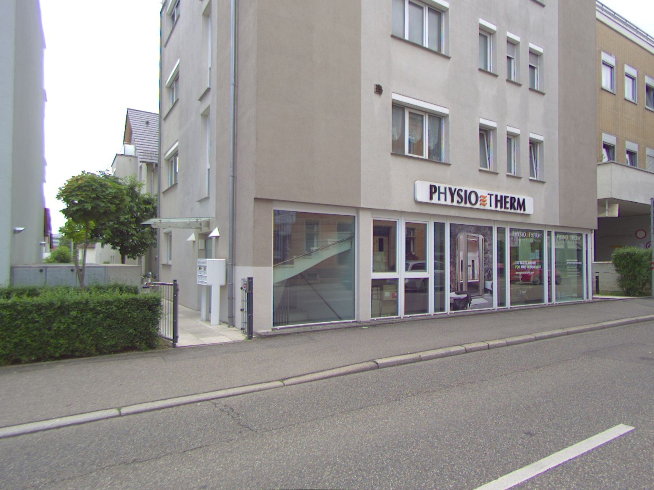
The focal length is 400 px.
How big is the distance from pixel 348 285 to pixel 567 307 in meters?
6.84

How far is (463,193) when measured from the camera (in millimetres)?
10969

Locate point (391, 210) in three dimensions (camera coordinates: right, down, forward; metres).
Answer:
(1.57, -0.82, 9.98)

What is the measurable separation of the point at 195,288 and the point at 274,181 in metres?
4.76

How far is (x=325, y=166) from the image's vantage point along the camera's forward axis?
28.5ft

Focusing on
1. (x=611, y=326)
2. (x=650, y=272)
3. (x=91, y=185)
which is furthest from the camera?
(x=650, y=272)

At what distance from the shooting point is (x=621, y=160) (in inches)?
861

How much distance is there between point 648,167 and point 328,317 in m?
24.2

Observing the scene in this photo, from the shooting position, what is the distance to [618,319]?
10474 mm

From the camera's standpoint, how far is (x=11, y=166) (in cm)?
967

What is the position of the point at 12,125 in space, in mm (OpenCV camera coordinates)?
(-7743, -2835, 9621)

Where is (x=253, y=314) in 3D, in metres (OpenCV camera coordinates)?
(-1.43, 1.30, 7.78)

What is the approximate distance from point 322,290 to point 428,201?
3476 mm

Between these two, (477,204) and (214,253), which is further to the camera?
(477,204)

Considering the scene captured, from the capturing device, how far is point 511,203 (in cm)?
1216

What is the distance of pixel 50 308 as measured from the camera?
5.63 meters

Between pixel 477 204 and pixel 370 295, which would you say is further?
pixel 477 204

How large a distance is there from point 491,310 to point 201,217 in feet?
26.3

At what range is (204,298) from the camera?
9.46m

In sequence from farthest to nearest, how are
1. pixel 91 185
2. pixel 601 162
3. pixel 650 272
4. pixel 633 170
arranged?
pixel 633 170
pixel 601 162
pixel 650 272
pixel 91 185

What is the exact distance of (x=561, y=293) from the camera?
15.0 meters

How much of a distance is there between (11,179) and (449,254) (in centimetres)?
1136
